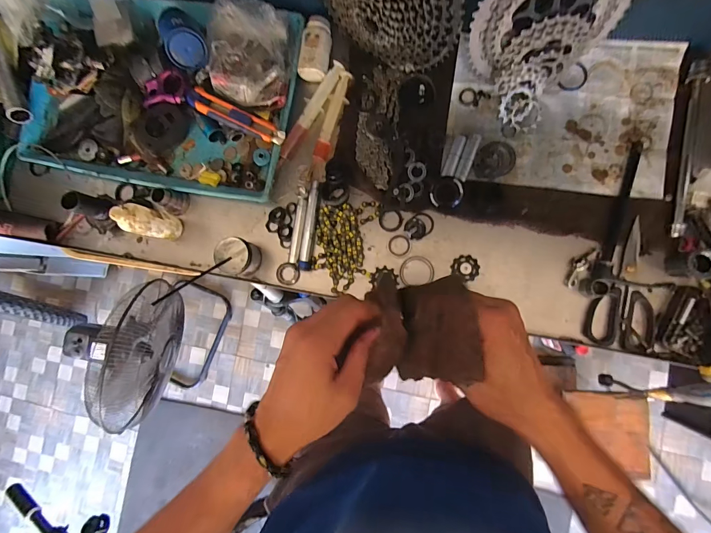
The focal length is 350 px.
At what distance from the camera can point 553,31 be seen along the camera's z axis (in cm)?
41.0

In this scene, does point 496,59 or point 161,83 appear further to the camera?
point 161,83

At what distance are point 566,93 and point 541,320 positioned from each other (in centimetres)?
32.1

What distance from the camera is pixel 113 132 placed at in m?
0.58

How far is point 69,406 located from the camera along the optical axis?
1617 millimetres

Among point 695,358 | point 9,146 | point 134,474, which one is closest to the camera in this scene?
point 695,358

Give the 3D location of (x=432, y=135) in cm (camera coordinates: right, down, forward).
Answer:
(11.5, -19.5, 52.3)

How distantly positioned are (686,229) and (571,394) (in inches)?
24.44

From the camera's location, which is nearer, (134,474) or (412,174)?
(412,174)

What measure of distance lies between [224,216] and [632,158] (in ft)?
1.98

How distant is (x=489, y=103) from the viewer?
0.51 meters

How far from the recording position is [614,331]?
47.8cm

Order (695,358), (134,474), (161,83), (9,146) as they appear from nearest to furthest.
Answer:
(695,358)
(161,83)
(9,146)
(134,474)

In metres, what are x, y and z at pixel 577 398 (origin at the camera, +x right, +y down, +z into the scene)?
(0.574, 0.341, 0.910)

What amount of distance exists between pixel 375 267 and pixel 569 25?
14.75 inches

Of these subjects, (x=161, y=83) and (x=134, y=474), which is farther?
(x=134, y=474)

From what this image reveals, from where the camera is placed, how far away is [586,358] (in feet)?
4.30

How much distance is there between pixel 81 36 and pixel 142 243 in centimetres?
32.6

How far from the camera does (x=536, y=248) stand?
494 mm

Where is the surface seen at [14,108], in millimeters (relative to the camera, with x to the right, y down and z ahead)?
(-546, -254, 564)

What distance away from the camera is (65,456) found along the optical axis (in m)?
1.61

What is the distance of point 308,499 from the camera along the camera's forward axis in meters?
0.40

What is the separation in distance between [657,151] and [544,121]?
0.504 ft
